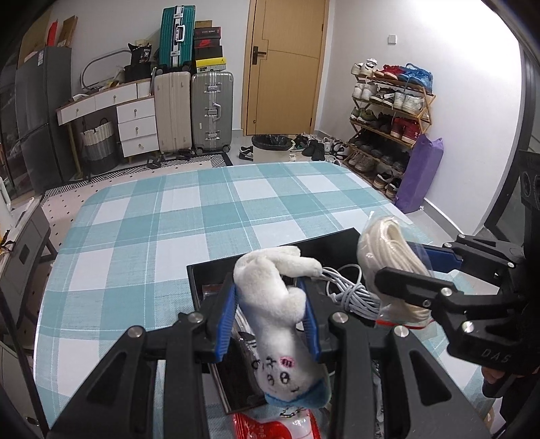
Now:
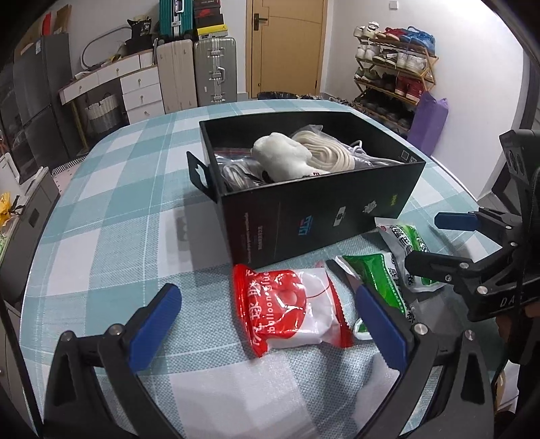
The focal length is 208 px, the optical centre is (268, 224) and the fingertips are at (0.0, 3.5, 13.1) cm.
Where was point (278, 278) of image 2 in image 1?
[270, 428]
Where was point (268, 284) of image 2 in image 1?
[262, 433]
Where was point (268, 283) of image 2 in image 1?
[262, 432]
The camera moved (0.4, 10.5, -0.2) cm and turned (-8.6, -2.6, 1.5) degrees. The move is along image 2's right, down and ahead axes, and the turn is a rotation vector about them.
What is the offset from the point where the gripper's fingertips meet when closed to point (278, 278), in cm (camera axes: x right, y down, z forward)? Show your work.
Same point in image 1: (270, 428)
Lens distortion: too large to triangulate
Estimated depth ≈ 12.1 cm
Right of the camera = (x - centre x) × depth / focal length = (278 - 268) × 12.1 / 208 = 0.6 cm
Down from the camera = (y - centre y) × depth / focal length = (278 - 224) × 12.1 / 208 = 3.1 cm
From the fingertips = (right, down, depth) - fingertips = (0.6, 3.1, 12.1) - (0.0, 3.5, 13.1) = (0.6, -0.4, -1.0) cm
Would the fingertips close on that exact spot? yes
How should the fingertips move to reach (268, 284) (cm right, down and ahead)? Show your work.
Same point in image 1: (262, 433)
Lens distortion: too large to triangulate
Estimated depth ≈ 11.8 cm
Right of the camera = (x - centre x) × depth / focal length = (268 - 268) × 11.8 / 208 = 0.0 cm
Down from the camera = (y - centre y) × depth / focal length = (284 - 224) × 11.8 / 208 = 3.4 cm
From the fingertips = (right, down, depth) - fingertips = (0.0, 3.4, 11.8) - (0.0, 3.5, 13.1) = (0.0, -0.1, -1.3) cm
Would the fingertips close on that exact spot? yes
